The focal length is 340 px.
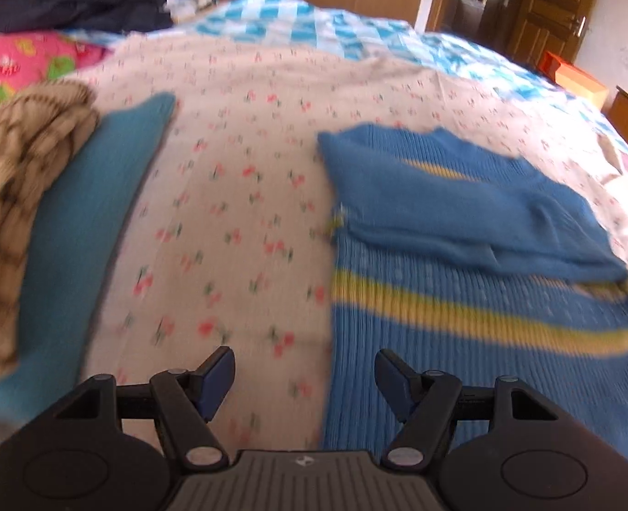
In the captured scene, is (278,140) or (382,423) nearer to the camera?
(382,423)

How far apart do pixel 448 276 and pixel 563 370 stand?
117 mm

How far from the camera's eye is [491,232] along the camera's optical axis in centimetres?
24.6

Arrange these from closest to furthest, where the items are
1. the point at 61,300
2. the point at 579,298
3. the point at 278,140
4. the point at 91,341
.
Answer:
1. the point at 61,300
2. the point at 91,341
3. the point at 579,298
4. the point at 278,140

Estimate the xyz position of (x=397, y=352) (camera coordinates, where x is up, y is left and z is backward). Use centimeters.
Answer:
(-5.4, -4.7, -18.4)

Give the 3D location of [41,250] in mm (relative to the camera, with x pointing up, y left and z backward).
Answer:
(5, 145, -140)

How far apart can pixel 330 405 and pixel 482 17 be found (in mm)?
4777

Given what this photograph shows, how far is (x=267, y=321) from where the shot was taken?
187 millimetres

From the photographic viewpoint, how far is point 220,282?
0.201 metres

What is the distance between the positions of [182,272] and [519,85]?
0.833 metres

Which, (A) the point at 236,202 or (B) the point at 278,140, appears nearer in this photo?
(A) the point at 236,202

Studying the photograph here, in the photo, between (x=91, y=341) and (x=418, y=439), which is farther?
(x=91, y=341)

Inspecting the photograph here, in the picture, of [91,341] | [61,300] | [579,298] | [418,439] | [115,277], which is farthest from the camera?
[579,298]

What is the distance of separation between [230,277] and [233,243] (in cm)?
2.8

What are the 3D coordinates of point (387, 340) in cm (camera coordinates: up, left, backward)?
(-4.8, -4.2, -18.8)

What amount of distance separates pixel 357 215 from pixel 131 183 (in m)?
0.167

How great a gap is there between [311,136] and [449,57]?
26.76 inches

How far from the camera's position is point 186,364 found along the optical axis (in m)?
0.156

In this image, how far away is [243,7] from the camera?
2.777 ft

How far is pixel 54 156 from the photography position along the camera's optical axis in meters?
0.159

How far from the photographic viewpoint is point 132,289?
194mm

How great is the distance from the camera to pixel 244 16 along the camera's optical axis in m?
0.816

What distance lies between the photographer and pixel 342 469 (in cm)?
5.4
